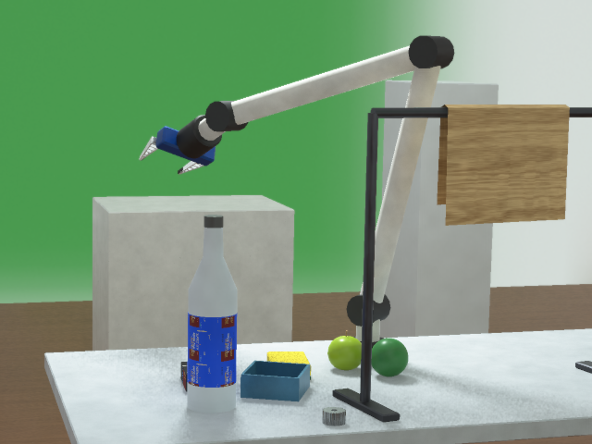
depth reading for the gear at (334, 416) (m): 1.89
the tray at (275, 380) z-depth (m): 2.02
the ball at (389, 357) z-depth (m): 2.15
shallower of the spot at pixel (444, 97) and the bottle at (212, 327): bottle at (212, 327)
